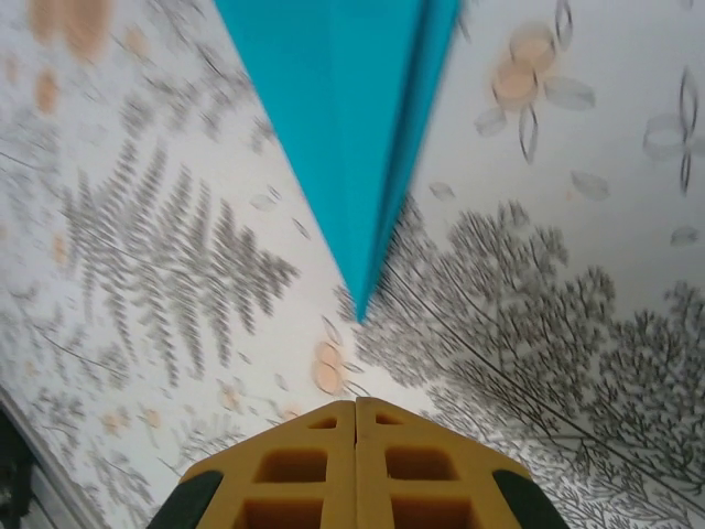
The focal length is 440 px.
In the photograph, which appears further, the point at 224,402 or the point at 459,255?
the point at 224,402

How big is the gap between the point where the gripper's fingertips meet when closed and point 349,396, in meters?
0.04

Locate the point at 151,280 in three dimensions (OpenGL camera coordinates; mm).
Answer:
(-87, -7, -186)

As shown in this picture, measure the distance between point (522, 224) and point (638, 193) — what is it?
0.02 metres

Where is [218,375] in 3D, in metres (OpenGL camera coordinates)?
(-0.052, -0.043, -0.166)

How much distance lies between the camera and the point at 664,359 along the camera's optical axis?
0.09m

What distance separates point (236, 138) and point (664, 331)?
5.20 inches

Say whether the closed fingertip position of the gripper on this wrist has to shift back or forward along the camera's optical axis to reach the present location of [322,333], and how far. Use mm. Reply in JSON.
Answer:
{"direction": "forward", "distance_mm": 42}

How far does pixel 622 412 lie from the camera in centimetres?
9.2

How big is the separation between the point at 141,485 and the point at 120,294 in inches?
3.71

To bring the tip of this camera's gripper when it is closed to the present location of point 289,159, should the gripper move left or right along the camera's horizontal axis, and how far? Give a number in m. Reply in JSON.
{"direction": "left", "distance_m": 0.020}

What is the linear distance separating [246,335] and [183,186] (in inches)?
2.47

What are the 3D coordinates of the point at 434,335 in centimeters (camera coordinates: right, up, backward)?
(2.1, -1.9, -11.4)

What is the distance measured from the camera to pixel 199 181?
0.527ft

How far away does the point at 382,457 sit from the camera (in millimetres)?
68

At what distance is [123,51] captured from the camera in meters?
0.18

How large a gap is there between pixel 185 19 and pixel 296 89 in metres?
0.07

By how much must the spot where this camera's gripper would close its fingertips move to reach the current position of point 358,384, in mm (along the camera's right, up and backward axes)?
(1, -2, -36)

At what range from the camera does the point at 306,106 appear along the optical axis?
122mm

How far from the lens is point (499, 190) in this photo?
3.98 inches

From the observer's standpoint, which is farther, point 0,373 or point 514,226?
point 0,373

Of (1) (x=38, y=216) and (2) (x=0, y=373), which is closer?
(1) (x=38, y=216)

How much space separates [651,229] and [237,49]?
0.12 meters

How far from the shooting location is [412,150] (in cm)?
11.0

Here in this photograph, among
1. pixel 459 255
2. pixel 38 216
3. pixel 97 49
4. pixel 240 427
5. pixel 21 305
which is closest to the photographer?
pixel 459 255

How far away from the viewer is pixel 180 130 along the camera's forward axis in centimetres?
16.4

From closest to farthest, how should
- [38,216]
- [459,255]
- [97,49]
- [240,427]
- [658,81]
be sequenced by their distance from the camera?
[658,81]
[459,255]
[240,427]
[97,49]
[38,216]
